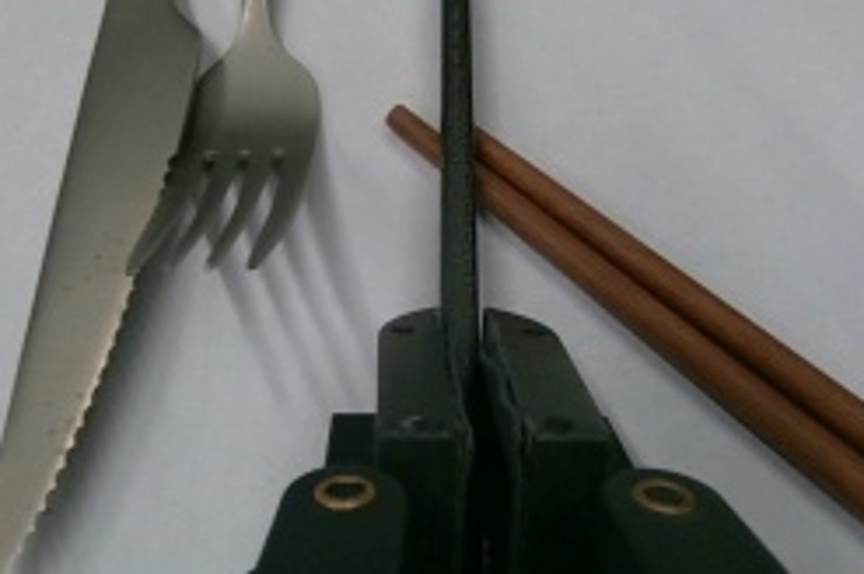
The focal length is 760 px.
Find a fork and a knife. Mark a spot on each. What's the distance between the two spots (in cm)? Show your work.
Fork: at (246, 145), depth ≈ 12.6 cm
Knife: at (145, 57), depth ≈ 13.2 cm
Offset in the image plane ≈ 2.5 cm
Depth offset = 13.2 − 12.6 = 0.6 cm
Distance = √(offset in the image plane² + depth offset²) = √(2.5² + 0.6²) = 2.6 cm
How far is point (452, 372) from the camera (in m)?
0.086
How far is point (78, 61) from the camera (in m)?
0.139
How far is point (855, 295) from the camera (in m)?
0.114
